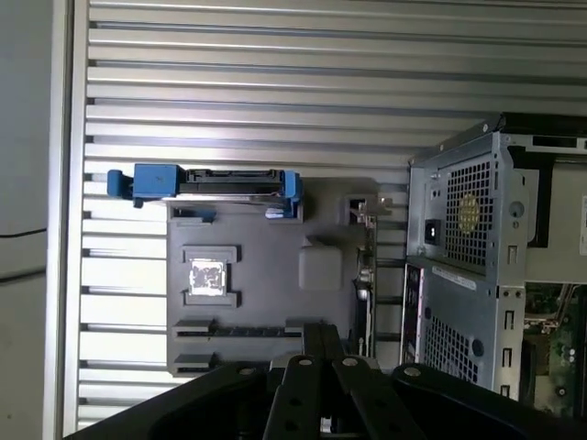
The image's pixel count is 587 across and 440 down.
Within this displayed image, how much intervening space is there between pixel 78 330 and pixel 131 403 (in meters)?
0.096

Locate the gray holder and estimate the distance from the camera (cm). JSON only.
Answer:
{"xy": [276, 276], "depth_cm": 37.2}

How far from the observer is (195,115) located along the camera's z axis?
1.239 ft

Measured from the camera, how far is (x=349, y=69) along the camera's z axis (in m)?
0.377

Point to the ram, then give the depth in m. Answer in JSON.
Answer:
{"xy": [239, 326], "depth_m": 0.372}

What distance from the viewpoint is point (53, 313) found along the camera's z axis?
1.241ft

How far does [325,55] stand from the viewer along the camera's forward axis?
0.377 metres

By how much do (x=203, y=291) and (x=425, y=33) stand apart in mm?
350

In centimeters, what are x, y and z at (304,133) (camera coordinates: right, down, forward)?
(1.0, -9.4, 37.8)

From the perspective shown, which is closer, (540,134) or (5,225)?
(540,134)

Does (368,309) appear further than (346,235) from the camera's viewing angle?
No

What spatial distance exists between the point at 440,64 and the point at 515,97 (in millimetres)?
85

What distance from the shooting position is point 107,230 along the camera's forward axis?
0.379 metres

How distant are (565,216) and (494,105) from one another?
19.8 centimetres

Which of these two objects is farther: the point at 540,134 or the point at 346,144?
the point at 346,144

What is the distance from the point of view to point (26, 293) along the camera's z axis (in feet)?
3.918

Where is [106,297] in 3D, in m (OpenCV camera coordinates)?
(-0.197, 0.078, 0.379)

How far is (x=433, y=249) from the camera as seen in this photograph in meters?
0.341

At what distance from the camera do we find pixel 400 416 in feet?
0.267
